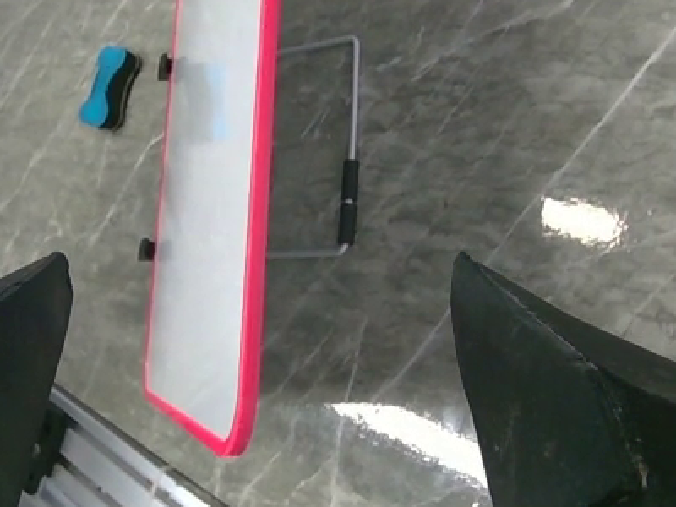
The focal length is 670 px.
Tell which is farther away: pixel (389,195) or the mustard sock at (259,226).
I can't answer that: there isn't a mustard sock in the photo.
Any idea how far pixel (533,17) is from the whiteboard at (217,127)? No need to be exact.
208 millimeters
Point to a small blue eraser, then give the depth in mm.
(107,88), 545 millimeters
Find the distance between pixel (548,397) and the camera. No need to be exact.
99 millimeters
